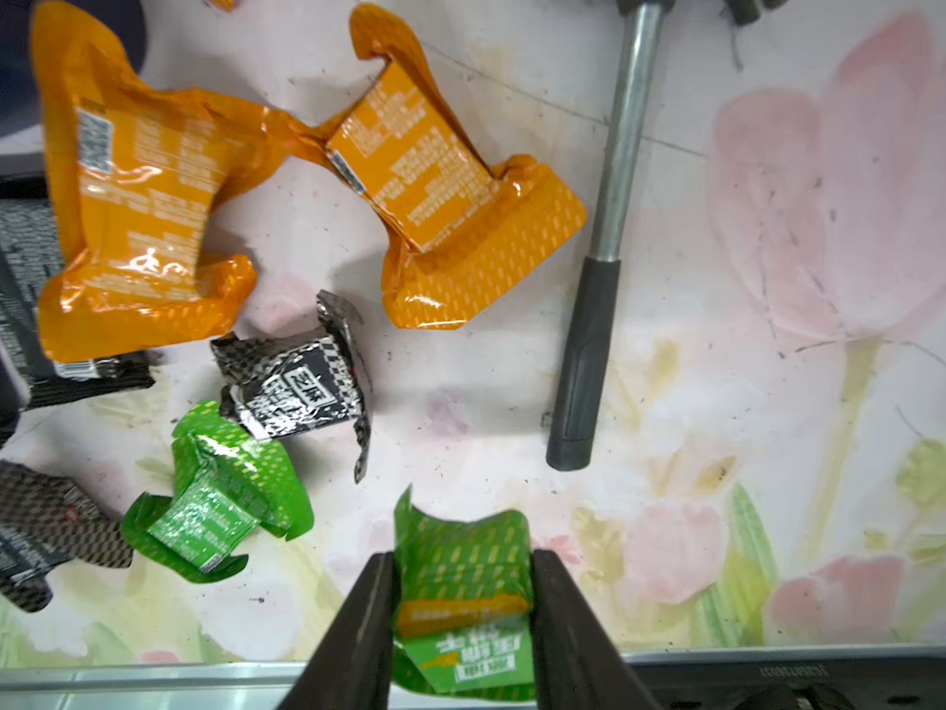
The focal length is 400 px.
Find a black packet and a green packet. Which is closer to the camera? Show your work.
Black packet: at (300, 386), depth ≈ 14.2 cm
Green packet: at (462, 625), depth ≈ 8.6 cm
Depths: 8.6 < 14.2
Answer: green packet
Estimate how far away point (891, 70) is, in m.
0.123
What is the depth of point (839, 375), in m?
0.157
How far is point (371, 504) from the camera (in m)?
0.184
